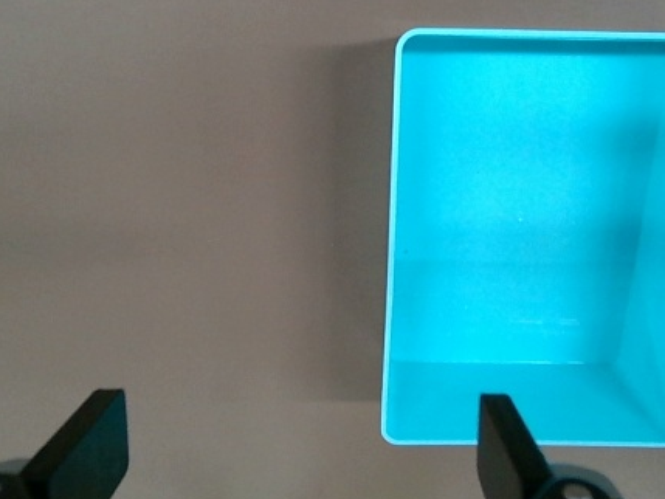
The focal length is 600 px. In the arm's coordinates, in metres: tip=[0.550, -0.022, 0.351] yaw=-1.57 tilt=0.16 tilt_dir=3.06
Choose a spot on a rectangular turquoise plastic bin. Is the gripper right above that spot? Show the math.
Rectangular turquoise plastic bin: pixel (569, 161)
Spot straight below the gripper: (335, 145)
Error right in the picture ≈ 0.196 m
Error up in the picture ≈ -0.016 m
Picture right, in the arm's axes = (cos(yaw), sin(yaw)) = (cos(-1.57), sin(-1.57)) = (0.001, -1.000)
Picture up, in the arm's axes = (-sin(yaw), cos(yaw)) = (1.000, 0.001)
Move = error right × picture right + error up × picture up = 0.196 × (0.001, -1.000) + (-0.016) × (1.000, 0.001) = (-0.016, -0.196) m
Goal = tip + move = (0.550, -0.022) + (-0.016, -0.196) = (0.534, -0.218) m
Length of the move = √((-0.016)² + (-0.196)²) = 0.197 m
Lined up (within 0.02 m)? 0.197 ≥ 0.02, so no
